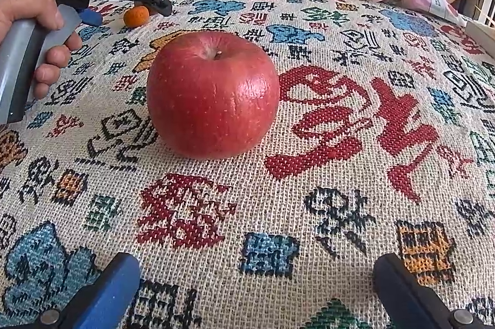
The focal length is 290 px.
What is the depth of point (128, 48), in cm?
24.2
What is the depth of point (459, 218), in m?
0.122
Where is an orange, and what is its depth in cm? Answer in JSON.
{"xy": [138, 15], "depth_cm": 27.1}
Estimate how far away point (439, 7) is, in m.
0.341
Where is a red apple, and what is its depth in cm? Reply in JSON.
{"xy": [212, 85], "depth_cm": 11.1}
